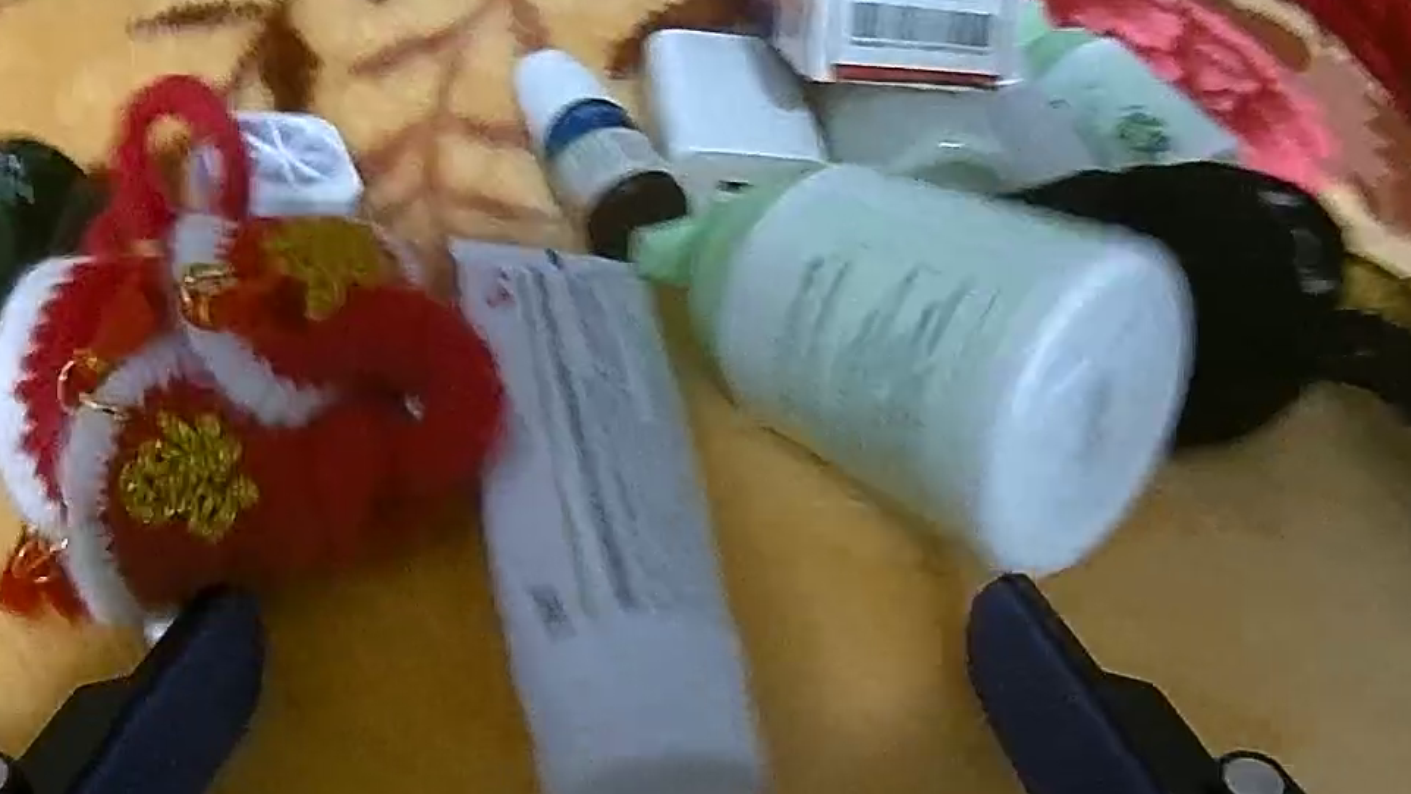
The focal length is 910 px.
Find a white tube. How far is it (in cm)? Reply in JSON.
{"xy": [625, 649], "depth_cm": 8.5}
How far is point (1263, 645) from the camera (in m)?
0.111
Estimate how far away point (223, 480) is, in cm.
9.1
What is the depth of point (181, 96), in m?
0.108
